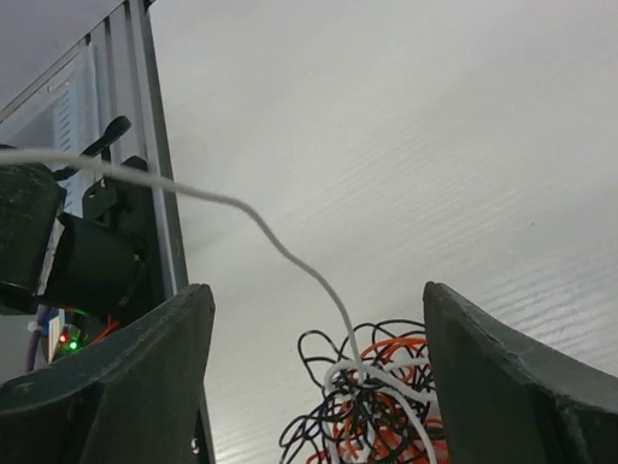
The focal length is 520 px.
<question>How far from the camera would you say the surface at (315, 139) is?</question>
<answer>About 33.9 centimetres.</answer>
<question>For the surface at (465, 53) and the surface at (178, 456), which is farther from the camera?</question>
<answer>The surface at (465, 53).</answer>
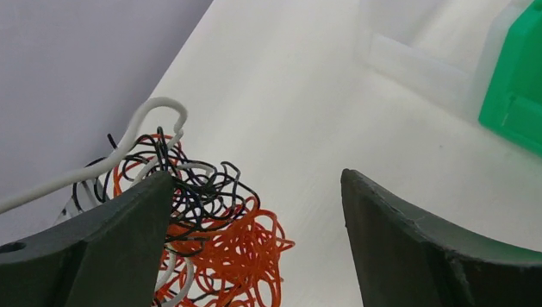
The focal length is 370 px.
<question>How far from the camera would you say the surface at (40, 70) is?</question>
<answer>About 51.8 centimetres.</answer>
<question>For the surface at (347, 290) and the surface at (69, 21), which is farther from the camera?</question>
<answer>The surface at (69, 21).</answer>
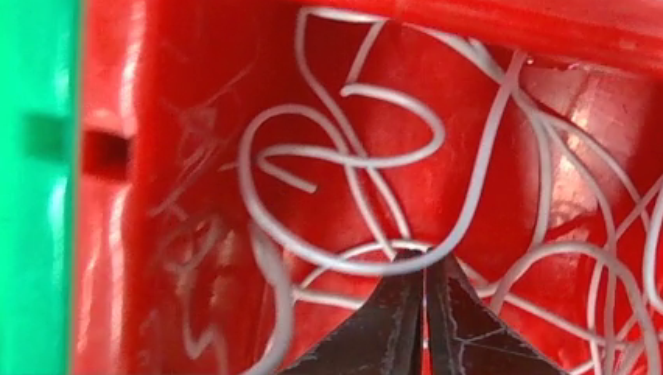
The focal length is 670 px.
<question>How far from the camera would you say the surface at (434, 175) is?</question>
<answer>About 16.2 centimetres.</answer>
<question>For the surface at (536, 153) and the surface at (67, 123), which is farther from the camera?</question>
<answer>The surface at (536, 153).</answer>
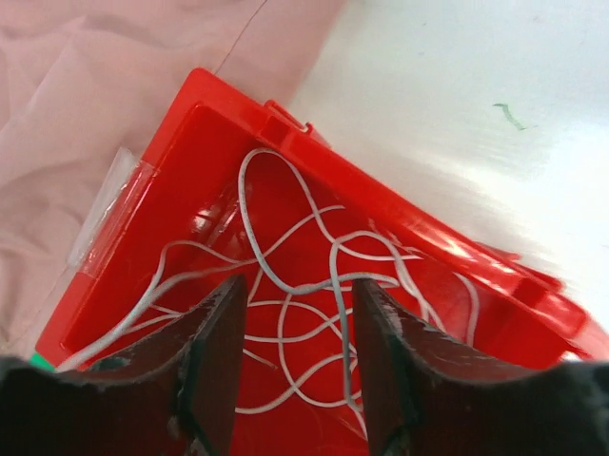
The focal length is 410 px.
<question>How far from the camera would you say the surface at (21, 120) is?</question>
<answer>About 16.9 centimetres.</answer>
